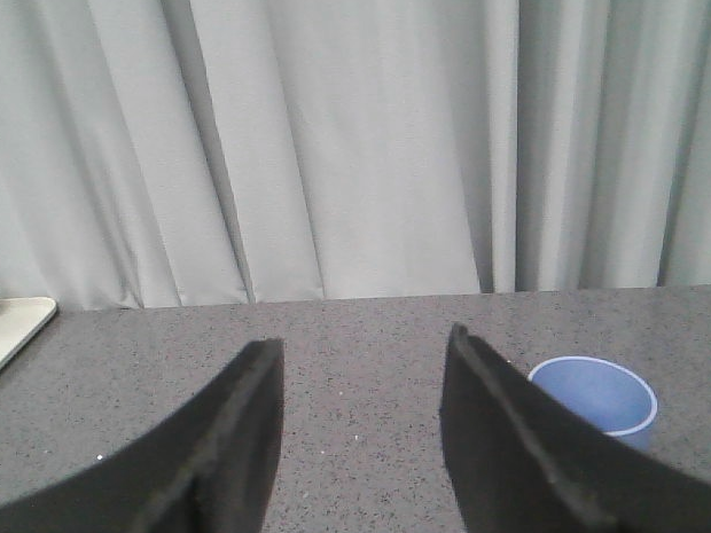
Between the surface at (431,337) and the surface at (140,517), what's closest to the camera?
the surface at (140,517)
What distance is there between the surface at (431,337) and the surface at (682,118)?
37 cm
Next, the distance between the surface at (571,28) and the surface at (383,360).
40 cm
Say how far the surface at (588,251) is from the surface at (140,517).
73 cm
